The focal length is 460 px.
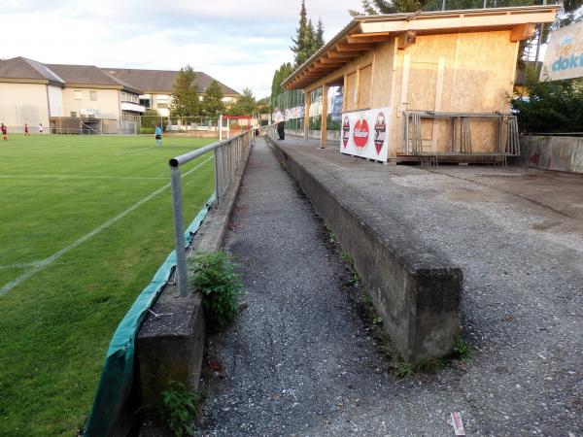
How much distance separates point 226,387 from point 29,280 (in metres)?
3.00

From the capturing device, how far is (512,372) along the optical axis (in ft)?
8.95

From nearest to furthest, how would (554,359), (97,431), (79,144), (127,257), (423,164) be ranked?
(97,431), (554,359), (127,257), (423,164), (79,144)

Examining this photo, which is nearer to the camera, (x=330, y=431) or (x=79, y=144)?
(x=330, y=431)

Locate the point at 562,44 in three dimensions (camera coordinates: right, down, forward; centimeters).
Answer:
(623, -402, 1048)

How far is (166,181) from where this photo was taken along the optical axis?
508 inches

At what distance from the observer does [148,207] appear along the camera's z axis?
8.98m

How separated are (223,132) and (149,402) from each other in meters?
44.0

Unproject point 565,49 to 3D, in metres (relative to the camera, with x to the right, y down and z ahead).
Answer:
(6.24, -3.87, 10.38)

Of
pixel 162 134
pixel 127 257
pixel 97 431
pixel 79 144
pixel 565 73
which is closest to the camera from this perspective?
pixel 97 431

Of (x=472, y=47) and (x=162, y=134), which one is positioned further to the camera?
(x=162, y=134)

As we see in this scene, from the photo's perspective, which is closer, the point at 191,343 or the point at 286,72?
the point at 191,343

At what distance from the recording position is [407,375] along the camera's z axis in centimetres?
282

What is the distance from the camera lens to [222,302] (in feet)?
10.9

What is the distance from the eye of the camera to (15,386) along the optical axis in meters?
2.88

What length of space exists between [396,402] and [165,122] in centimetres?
6471

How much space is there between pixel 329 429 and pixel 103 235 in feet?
17.1

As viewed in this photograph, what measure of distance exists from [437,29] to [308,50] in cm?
6375

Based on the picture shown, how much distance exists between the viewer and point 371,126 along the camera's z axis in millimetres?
13234

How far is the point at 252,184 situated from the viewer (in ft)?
37.8

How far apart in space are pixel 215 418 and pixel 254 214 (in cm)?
534

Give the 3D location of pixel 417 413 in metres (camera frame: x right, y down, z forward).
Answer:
(0.70, 1.08, 2.52)

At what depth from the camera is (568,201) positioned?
267 inches
